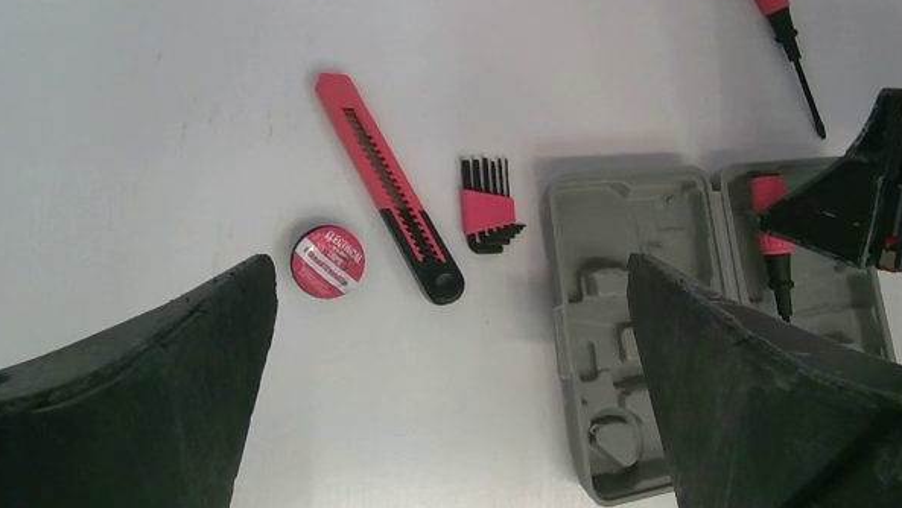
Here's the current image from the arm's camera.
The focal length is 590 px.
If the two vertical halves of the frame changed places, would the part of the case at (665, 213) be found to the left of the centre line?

yes

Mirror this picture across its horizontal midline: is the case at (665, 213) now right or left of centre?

right

